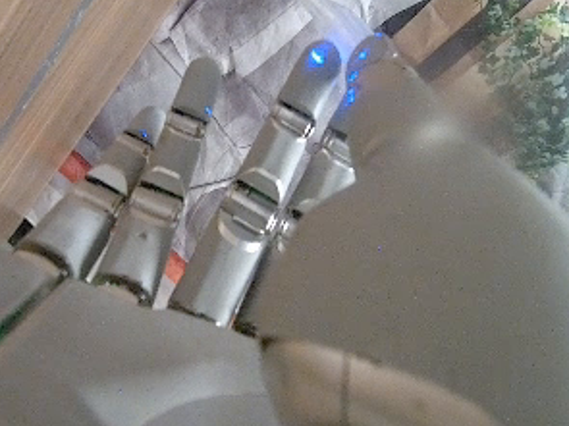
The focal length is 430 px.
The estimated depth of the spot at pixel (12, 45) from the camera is 10.4in.
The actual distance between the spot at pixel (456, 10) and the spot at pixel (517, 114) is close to 5.9in.
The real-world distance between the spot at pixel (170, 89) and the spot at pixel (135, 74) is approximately 2.1in.
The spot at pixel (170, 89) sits 23.1in from the camera.
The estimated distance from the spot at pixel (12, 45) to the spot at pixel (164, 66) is 12.8in.
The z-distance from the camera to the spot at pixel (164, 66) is 22.7in.
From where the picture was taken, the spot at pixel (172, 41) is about 22.4in away.
